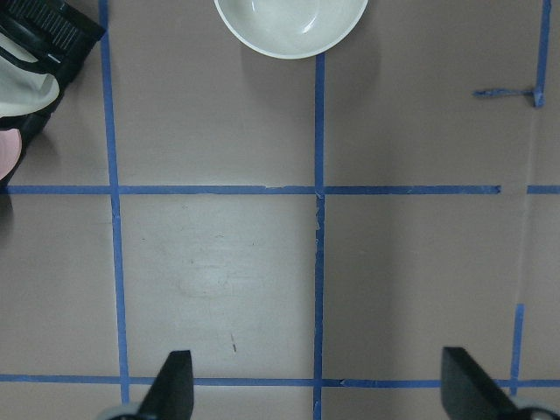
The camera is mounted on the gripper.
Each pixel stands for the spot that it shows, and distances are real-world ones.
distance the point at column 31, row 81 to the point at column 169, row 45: 145 mm
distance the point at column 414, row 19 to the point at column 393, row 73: 60 mm
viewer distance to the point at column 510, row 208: 466 mm
